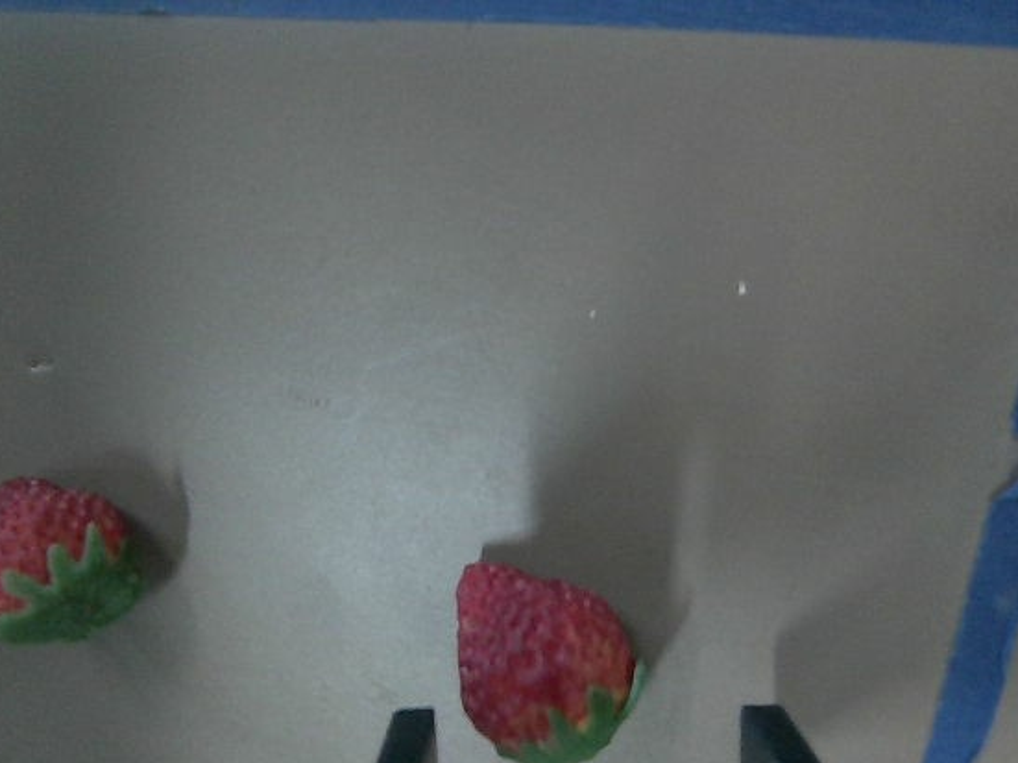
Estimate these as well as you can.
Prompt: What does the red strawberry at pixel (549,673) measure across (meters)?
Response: I'd say 0.032 meters.

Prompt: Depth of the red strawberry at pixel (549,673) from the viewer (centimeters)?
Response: Estimated at 14.7 centimeters.

